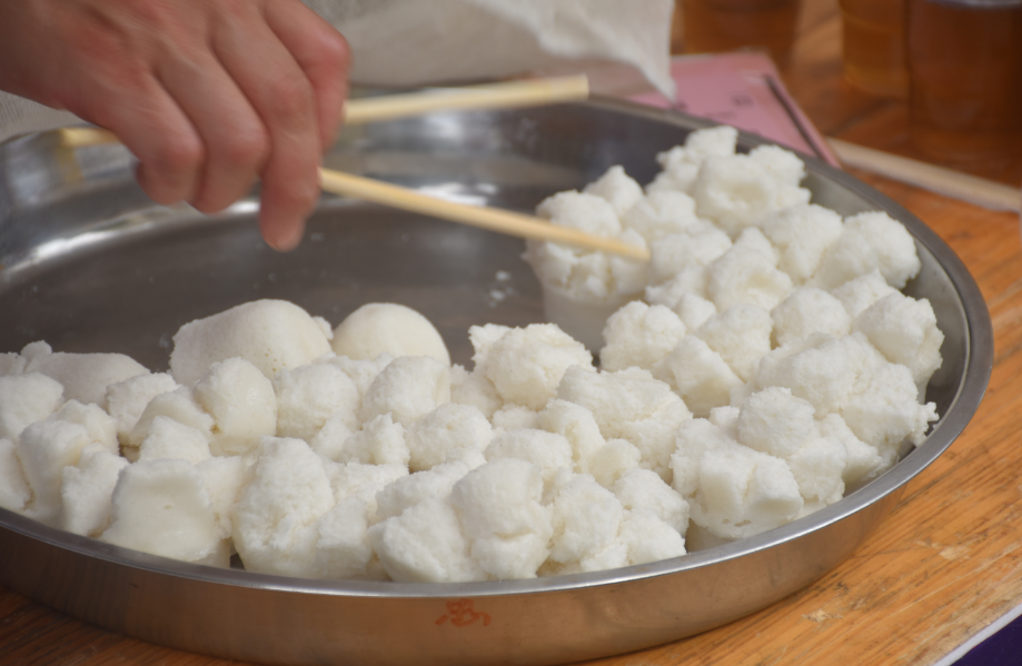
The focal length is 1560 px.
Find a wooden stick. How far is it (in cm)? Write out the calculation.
Location: (415, 102)
Opposite edges: (63, 138), (588, 85)
Size in pixels = sqrt((588 - 63)**2 + (138 - 85)**2) = 528 px
Physical size ~ 18.3 cm
Distance = focal length * physical size / size in pixels = 1560 * 18.3 / 528 = 54.1 cm
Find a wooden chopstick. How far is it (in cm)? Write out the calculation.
Location: (438, 205)
Opposite edges: (65, 129), (647, 249)
Size in pixels = sqrt((647 - 65)**2 + (249 - 129)**2) = 594 px
Physical size ~ 20.2 cm
Distance = focal length * physical size / size in pixels = 1560 * 20.2 / 594 = 53.1 cm
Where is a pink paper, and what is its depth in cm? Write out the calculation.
Location: (742, 99)
Opposite edges: (671, 68), (837, 163)
Size in pixels = sqrt((837 - 671)**2 + (163 - 68)**2) = 191 px
Physical size ~ 8.5 cm
Distance = focal length * physical size / size in pixels = 1560 * 8.5 / 191 = 69.4 cm
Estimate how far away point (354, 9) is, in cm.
64.5
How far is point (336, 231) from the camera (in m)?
0.610
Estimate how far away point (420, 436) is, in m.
0.446
